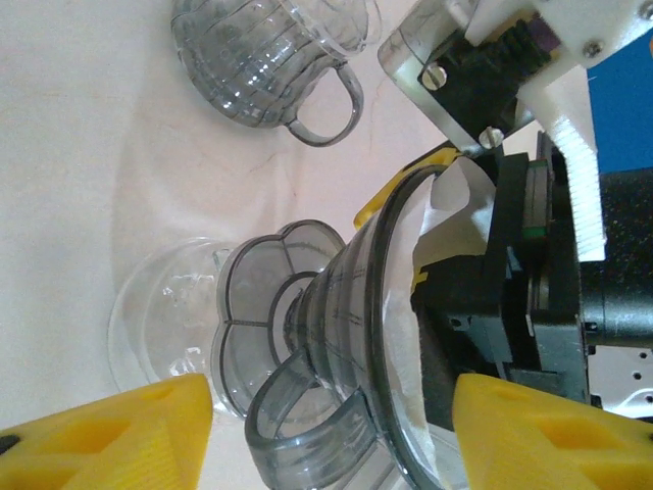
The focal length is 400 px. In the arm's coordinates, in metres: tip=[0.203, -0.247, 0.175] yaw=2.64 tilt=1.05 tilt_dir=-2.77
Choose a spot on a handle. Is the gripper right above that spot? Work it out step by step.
Handle: pixel (313, 458)
Spot straight below the gripper: (93, 377)
Error right in the picture ≈ -0.004 m
Error up in the picture ≈ -0.014 m
Picture right, in the arm's axes = (cos(yaw), sin(yaw)) = (cos(2.64), sin(2.64)) = (-0.877, 0.481)
Picture up, in the arm's axes = (-sin(yaw), cos(yaw)) = (-0.481, -0.877)
Move = error right × picture right + error up × picture up = -0.004 × (-0.877, 0.481) + (-0.014) × (-0.481, -0.877) = (0.010, 0.010) m
Target = tip + move = (0.203, -0.247) + (0.010, 0.010) = (0.213, -0.237) m
Distance to move = √(0.010² + 0.010²) = 0.014 m
Lined up (within 0.02 m)? 0.014 < 0.02, so yes
